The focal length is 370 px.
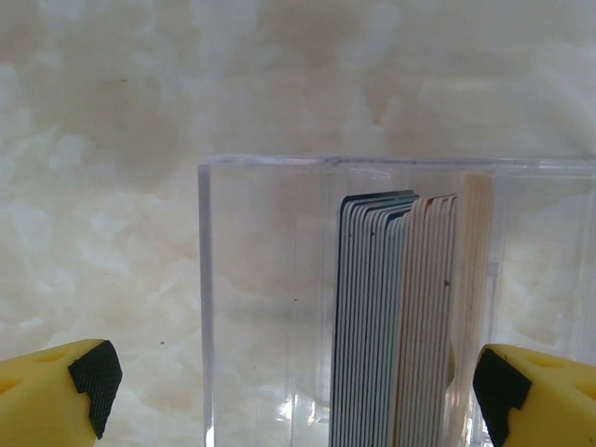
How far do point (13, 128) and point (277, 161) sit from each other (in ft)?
0.40

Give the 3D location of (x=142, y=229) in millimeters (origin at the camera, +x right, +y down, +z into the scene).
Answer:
(-64, 1, 157)

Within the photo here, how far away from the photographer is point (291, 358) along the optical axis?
0.15m

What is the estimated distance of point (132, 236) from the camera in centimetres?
15.8

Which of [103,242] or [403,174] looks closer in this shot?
[403,174]

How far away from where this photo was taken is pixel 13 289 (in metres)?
0.17

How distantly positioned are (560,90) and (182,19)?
0.455ft

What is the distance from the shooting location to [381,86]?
0.430 ft

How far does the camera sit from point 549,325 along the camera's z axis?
0.431 ft

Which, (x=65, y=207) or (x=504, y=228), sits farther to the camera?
(x=65, y=207)

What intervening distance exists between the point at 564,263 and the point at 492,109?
0.196 feet

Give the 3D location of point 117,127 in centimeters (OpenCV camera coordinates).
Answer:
(-7.3, -4.2, 15.3)

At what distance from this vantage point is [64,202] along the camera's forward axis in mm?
162

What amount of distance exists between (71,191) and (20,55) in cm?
6.2

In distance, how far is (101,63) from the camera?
15.0 cm

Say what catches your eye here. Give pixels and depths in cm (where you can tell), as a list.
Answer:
- credit cards (391, 317)
- box (261, 279): 15.0 cm

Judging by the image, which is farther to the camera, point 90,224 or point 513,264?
point 90,224

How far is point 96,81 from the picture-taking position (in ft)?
0.50
